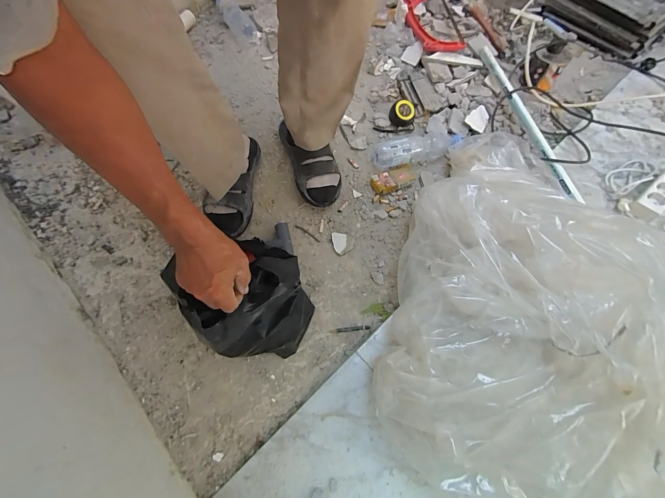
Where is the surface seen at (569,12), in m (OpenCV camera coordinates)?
(0.785, -0.783, 1.002)

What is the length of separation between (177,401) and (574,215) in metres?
0.837

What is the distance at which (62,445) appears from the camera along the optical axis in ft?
1.283

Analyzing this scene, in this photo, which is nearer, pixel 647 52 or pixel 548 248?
pixel 548 248

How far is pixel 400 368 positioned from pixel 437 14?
1124 millimetres

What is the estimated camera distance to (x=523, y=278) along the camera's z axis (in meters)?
0.516

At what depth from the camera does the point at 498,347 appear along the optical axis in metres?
0.497

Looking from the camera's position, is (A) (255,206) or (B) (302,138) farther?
(A) (255,206)

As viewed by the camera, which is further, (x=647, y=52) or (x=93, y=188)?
(x=647, y=52)

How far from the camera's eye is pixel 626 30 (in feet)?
3.092

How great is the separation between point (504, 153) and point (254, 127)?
65.3 centimetres

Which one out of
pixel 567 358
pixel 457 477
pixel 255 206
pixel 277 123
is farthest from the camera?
pixel 277 123

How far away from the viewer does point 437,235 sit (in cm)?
60.5

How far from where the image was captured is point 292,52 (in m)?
0.541

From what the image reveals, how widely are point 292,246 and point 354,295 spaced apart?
0.189 m

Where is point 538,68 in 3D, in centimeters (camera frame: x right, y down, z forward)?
(58.3, -51.1, 85.8)

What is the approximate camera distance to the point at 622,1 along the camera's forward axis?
0.948 metres

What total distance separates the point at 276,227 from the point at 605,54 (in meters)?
1.202

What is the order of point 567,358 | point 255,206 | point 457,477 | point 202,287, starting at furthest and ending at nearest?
point 255,206, point 567,358, point 457,477, point 202,287

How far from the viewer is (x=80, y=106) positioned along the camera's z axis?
0.298 metres

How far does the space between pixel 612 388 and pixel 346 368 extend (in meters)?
0.411

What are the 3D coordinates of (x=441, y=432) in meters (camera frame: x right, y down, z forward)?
(0.167, 0.282, 0.464)

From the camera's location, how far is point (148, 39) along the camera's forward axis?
0.399 metres
